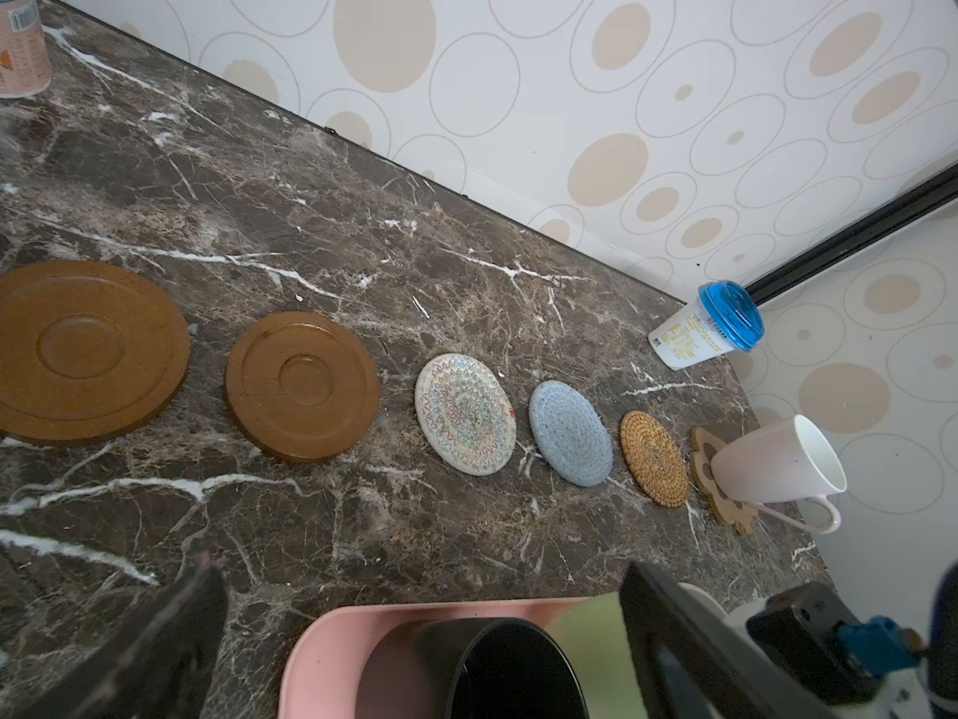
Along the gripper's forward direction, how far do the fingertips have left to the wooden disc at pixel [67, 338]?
~150 millimetres
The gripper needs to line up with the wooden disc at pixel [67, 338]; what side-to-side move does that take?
left: 205 millimetres
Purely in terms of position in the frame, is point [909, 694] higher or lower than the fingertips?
lower
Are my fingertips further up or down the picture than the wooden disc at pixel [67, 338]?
down
